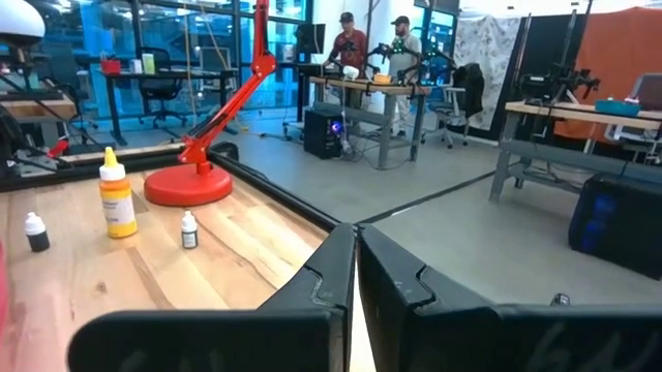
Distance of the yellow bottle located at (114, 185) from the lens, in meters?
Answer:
0.427 meters
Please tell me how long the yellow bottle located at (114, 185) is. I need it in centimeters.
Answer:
12.1 centimeters
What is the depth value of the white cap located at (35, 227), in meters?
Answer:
0.401 meters
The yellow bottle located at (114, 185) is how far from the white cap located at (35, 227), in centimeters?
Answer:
9.7 centimeters
